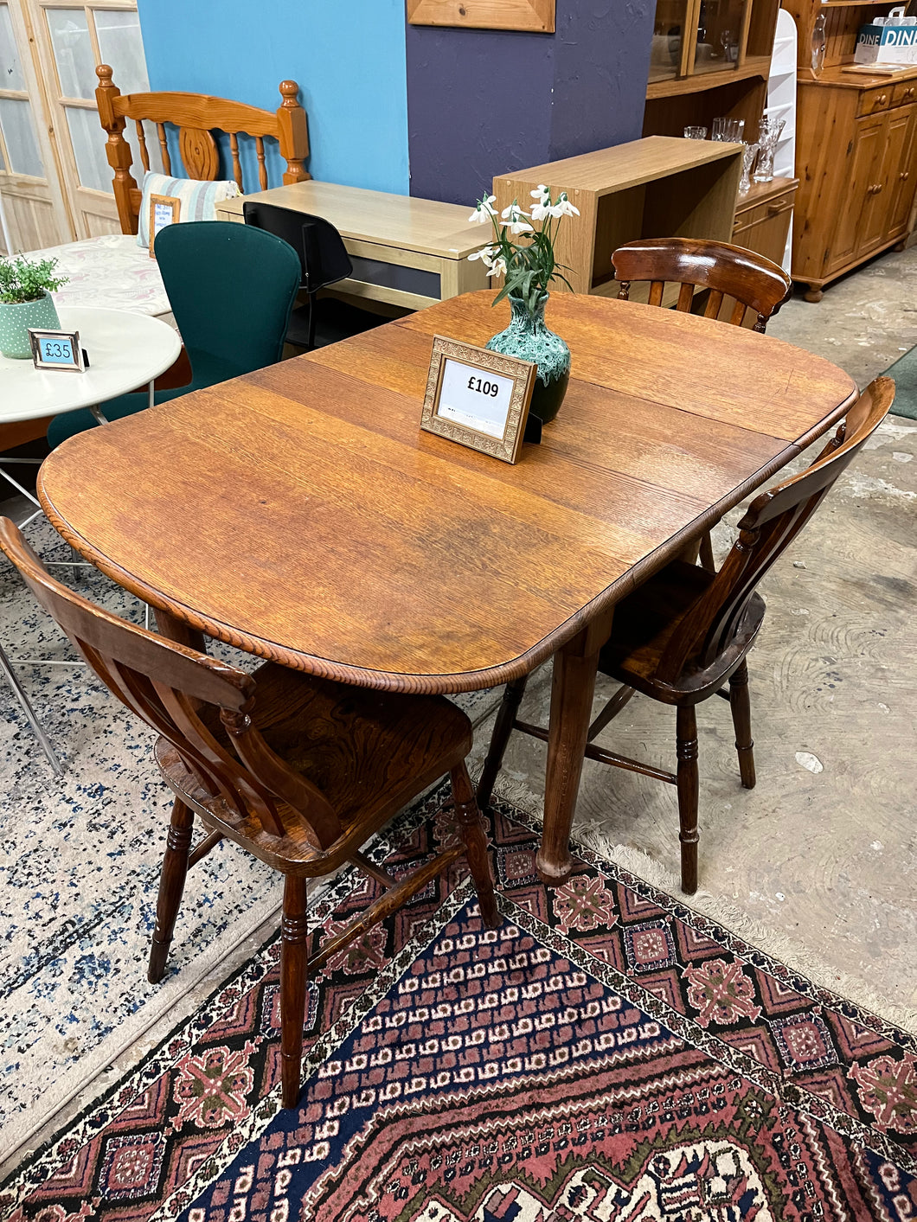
The actual distance between the striped cushion located at (187, 195) and the teal ceramic vase located at (538, 351) is close to 2.5 m.
The actual distance between the wooden dining chair located at (702, 630) and the vintage drop leaf dining table located at (431, 511) is close to 0.5 m.
Width-wise, the vintage drop leaf dining table located at (431, 511) comes in at 0.9 m.
